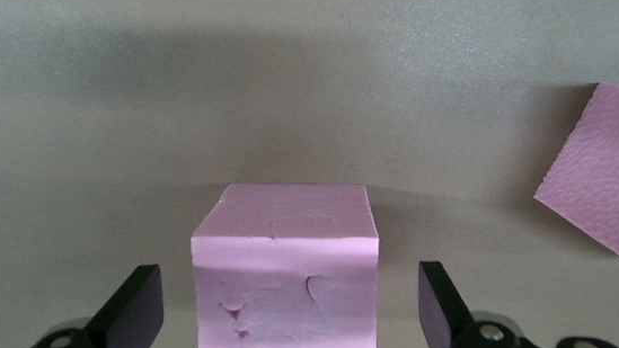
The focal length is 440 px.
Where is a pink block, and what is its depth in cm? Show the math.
Position in the image: (285, 251)
Edges: (196, 282), (377, 282)
Span in the image = 377 - 196 = 181 px
True span ≈ 6.1 cm
Depth = focal length * true span / span in the image = 440 * 6.1 / 181 = 14.8 cm
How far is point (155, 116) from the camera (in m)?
0.197
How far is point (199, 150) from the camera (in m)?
0.199
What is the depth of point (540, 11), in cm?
19.0
